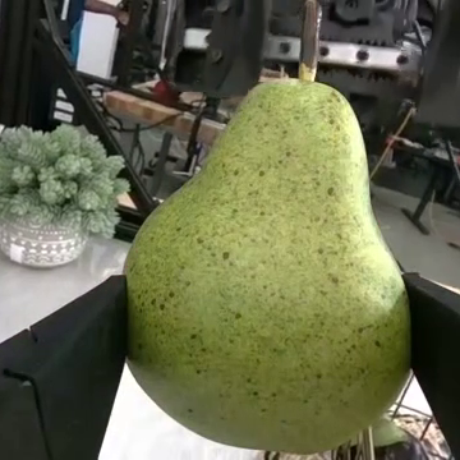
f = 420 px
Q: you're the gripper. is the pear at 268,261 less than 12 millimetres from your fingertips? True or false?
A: false
